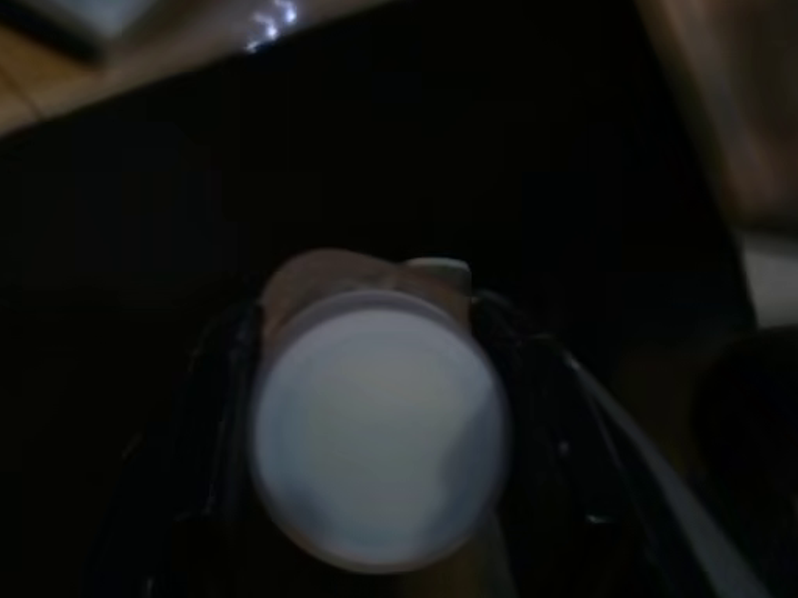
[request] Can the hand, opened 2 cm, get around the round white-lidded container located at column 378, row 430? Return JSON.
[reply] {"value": false}
